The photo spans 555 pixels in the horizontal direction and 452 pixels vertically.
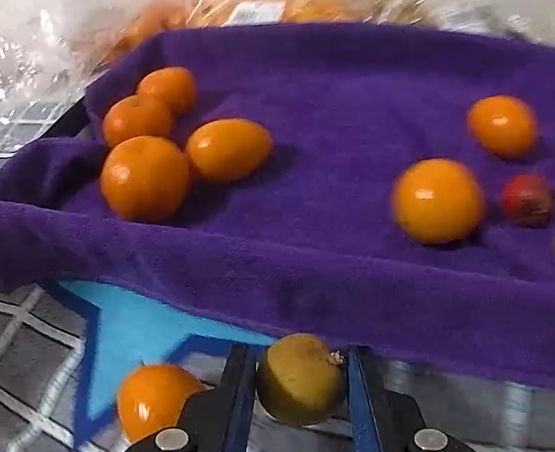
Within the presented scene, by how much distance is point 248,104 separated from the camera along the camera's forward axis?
0.272m

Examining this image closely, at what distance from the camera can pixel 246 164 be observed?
207 millimetres

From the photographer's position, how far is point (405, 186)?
16.4cm

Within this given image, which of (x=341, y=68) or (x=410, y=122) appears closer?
(x=410, y=122)

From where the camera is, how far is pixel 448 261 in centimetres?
16.0

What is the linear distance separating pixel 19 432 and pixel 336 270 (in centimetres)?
14.2

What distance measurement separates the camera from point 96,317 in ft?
0.577

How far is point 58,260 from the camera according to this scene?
0.182 metres

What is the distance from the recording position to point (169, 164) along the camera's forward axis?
7.47 inches

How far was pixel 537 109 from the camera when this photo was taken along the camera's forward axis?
8.75 inches

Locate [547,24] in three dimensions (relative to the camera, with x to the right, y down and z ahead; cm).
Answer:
(21.8, -17.0, 27.4)

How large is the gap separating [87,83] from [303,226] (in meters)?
0.272

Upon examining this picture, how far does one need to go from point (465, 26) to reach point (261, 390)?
0.288 meters

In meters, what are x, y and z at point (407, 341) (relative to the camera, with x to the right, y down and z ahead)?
(0.043, 0.038, 0.134)

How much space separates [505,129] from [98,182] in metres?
0.225

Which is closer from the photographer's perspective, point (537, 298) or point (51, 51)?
point (537, 298)

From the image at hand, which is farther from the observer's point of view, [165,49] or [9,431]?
[165,49]

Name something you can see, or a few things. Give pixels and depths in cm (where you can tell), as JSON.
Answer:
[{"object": "yellowish-green fruit", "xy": [301, 379], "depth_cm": 11.0}, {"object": "orange", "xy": [154, 400], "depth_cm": 11.6}, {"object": "purple towel", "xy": [362, 257]}]
